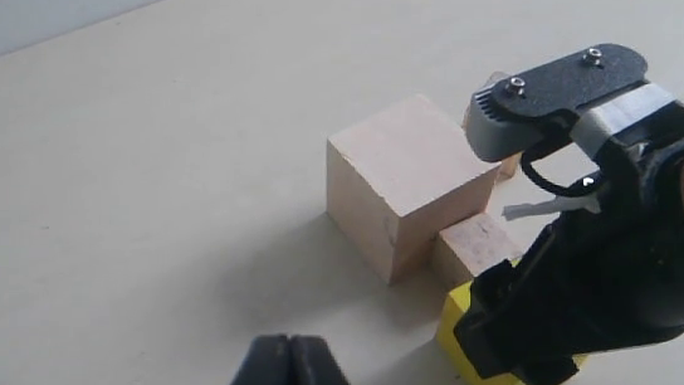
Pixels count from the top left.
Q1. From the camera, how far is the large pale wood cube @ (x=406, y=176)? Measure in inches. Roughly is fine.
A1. Approximately 15 inches

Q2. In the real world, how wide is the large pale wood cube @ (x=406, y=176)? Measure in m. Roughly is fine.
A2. Approximately 0.11 metres

